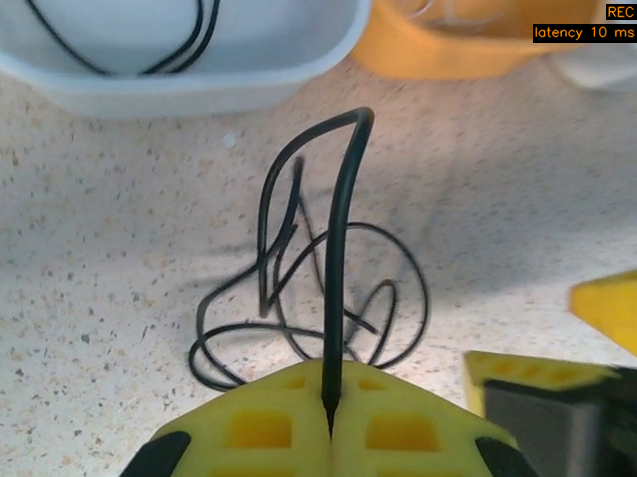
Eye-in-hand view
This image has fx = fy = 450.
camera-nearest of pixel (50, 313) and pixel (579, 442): pixel (579, 442)
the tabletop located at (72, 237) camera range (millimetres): 207
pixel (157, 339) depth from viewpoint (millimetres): 213
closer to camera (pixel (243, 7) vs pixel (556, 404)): pixel (556, 404)
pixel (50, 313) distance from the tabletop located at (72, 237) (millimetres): 35
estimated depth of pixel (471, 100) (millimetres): 289
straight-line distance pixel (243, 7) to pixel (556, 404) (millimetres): 233
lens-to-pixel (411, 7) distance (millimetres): 277
